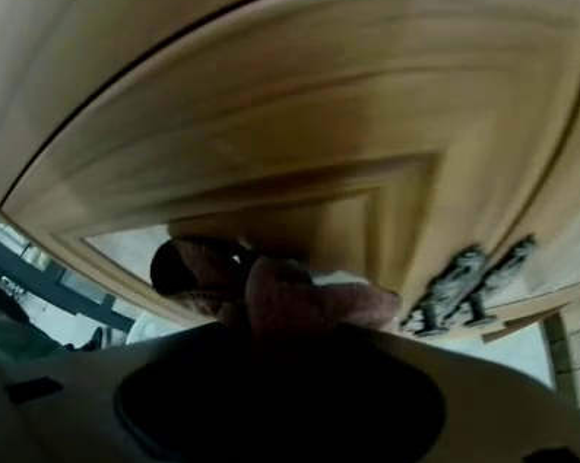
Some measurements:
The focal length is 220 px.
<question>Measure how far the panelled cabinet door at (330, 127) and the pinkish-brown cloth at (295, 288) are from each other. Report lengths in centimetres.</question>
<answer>7.1 cm</answer>
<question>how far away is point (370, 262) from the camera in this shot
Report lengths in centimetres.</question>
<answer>9.0 cm</answer>
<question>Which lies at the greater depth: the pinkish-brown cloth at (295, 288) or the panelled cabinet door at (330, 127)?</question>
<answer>the pinkish-brown cloth</answer>
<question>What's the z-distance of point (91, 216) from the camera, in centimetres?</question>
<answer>8.2 cm</answer>
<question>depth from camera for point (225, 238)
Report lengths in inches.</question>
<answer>3.9 in</answer>
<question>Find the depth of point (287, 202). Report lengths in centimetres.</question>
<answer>6.6 cm</answer>
